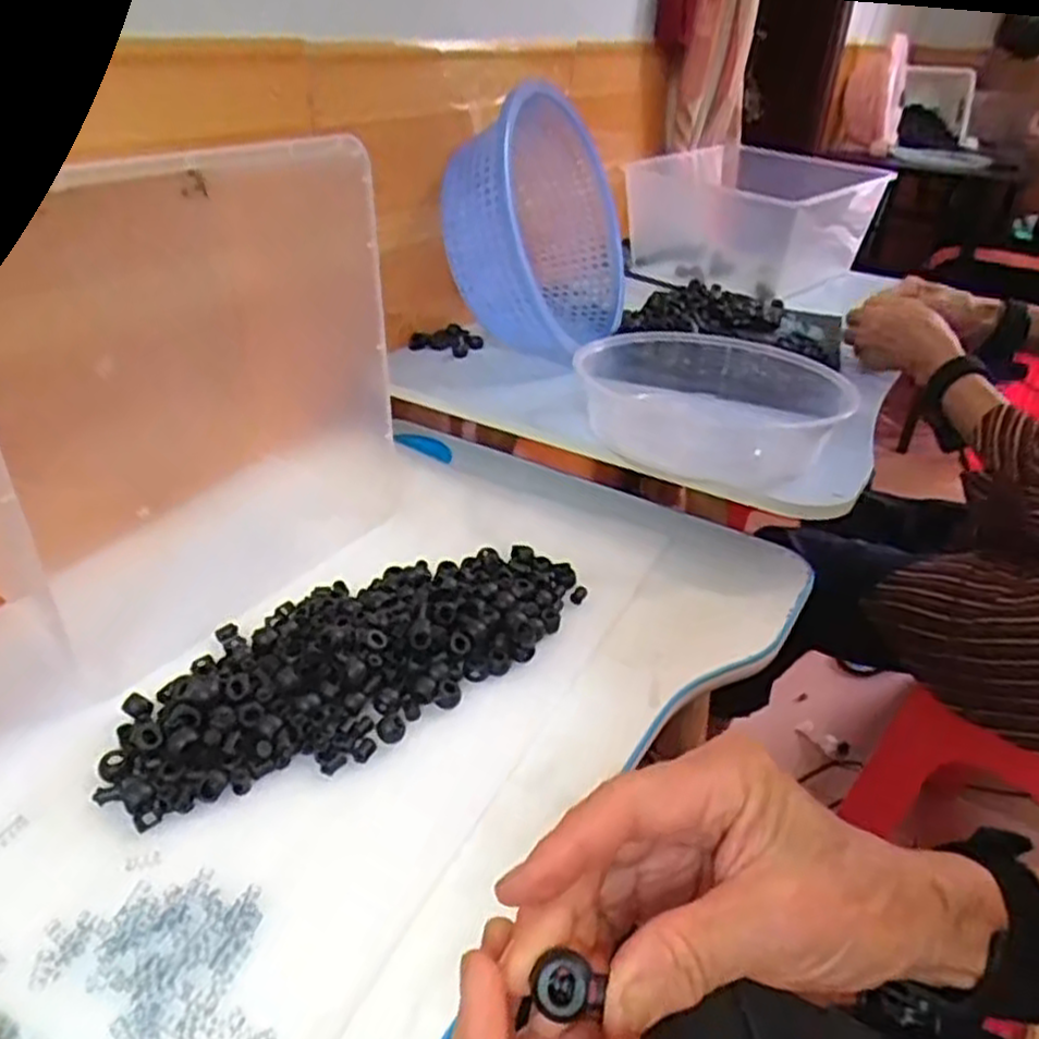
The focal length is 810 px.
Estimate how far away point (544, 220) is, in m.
0.838
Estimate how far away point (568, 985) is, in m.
0.222
